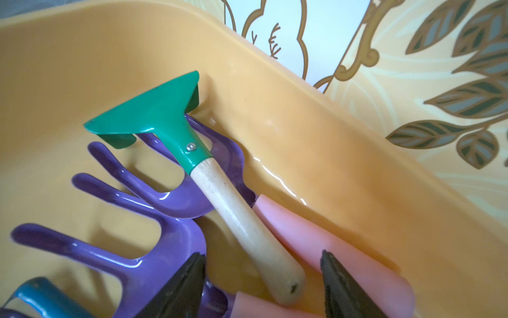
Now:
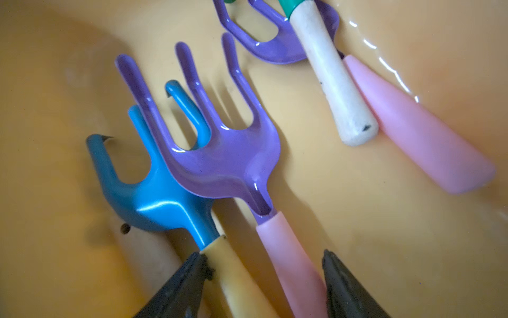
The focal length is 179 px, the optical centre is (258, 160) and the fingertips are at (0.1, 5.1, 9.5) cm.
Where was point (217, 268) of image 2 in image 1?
out of view
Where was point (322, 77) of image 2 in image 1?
[235, 232]
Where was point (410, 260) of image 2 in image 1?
out of view
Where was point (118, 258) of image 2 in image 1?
out of view
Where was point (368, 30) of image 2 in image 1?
[271, 165]
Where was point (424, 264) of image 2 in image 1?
out of view
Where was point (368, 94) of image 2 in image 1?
[286, 235]
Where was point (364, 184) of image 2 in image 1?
out of view
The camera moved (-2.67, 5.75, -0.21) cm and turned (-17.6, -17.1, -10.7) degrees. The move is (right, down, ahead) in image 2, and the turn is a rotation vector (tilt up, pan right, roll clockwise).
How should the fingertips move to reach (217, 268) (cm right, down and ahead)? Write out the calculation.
Same point in image 1: out of view, so can't triangulate
Depth ~ 8.6 cm
Right of the camera ~ -2.0 cm
Down from the camera ~ 4.9 cm
Offset = (right, down, depth) - fingertips = (-2.0, 4.9, 8.6) - (0.1, 5.1, 9.5) = (-2.1, -0.2, -0.9) cm
Is that point where the fingertips would close? maybe
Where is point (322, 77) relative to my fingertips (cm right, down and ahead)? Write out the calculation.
Same point in image 1: (235, 232)
Lens distortion: small, but non-square pixels can throw off triangulation
Depth ~ 11.6 cm
Right of the camera ~ 4.1 cm
Down from the camera ~ -5.0 cm
Offset = (right, down, depth) - fingertips = (4.1, -5.0, 11.6) - (0.1, 5.1, 9.5) = (4.0, -10.1, 2.1) cm
Is that point where the fingertips would close? no
